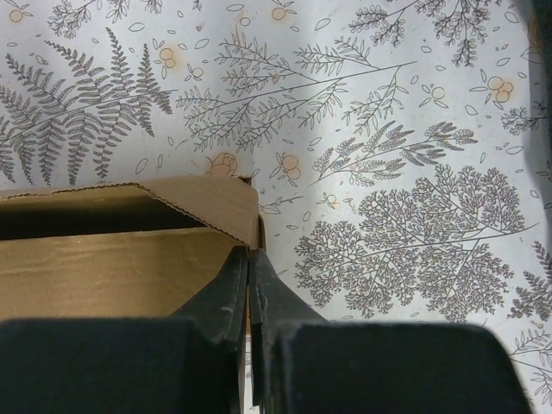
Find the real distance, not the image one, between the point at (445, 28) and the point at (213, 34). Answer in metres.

0.151

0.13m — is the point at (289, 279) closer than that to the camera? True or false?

False.

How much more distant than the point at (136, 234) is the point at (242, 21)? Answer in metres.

0.087

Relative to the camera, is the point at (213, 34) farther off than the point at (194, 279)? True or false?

True.

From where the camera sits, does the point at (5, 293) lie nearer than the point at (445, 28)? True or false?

True.

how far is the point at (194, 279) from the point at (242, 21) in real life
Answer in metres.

0.176

